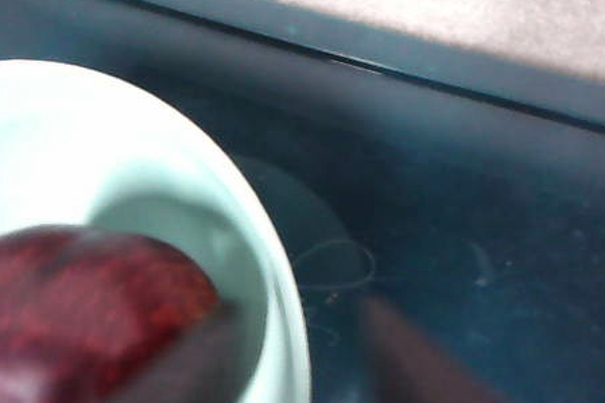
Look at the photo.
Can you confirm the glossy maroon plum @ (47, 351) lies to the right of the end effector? No.
